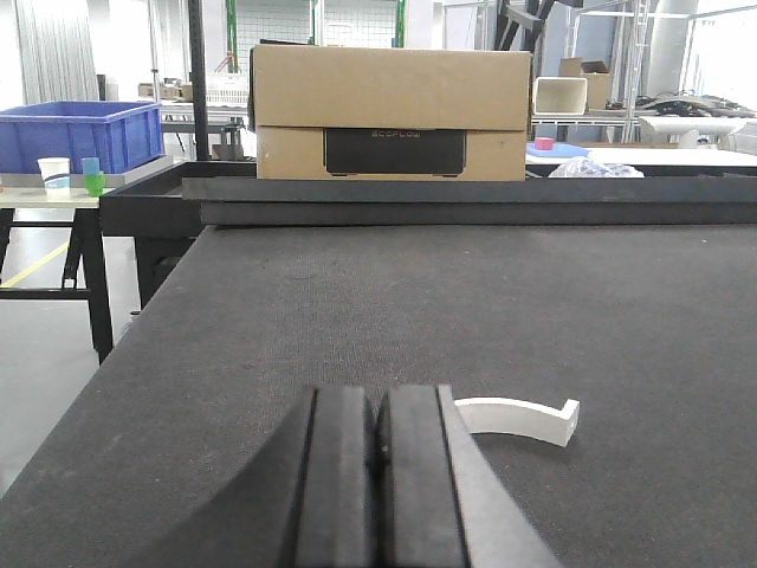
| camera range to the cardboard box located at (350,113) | 0.95 m |
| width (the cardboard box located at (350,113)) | 0.21 m |
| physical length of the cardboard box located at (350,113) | 0.45 m |
